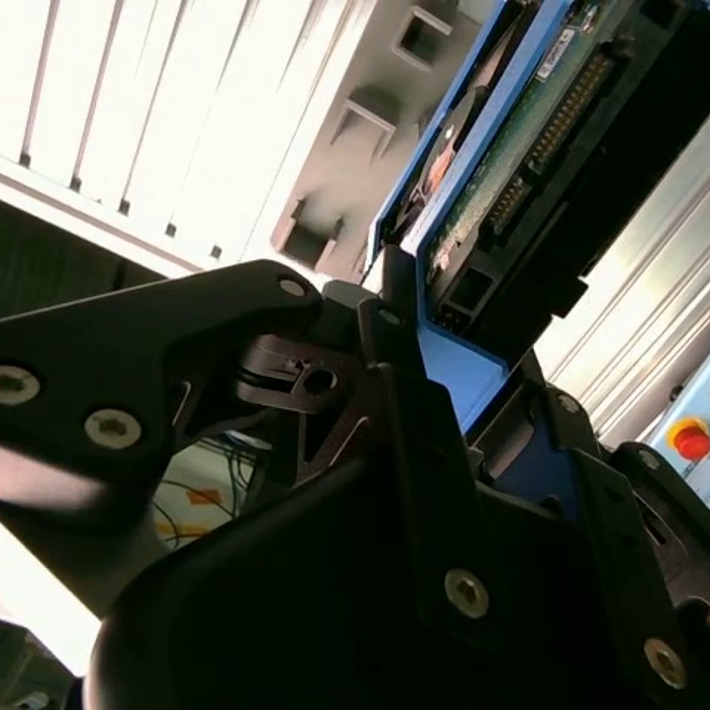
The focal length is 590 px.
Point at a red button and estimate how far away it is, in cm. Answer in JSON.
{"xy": [691, 443], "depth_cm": 50.8}
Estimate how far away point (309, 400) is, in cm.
11.0
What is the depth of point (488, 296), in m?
0.132
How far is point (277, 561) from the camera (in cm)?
6.6
